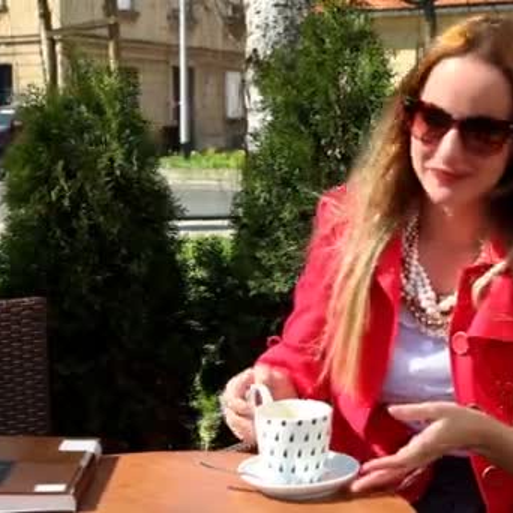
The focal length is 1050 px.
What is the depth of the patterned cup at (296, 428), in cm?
162.3
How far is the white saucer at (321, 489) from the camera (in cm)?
165.8
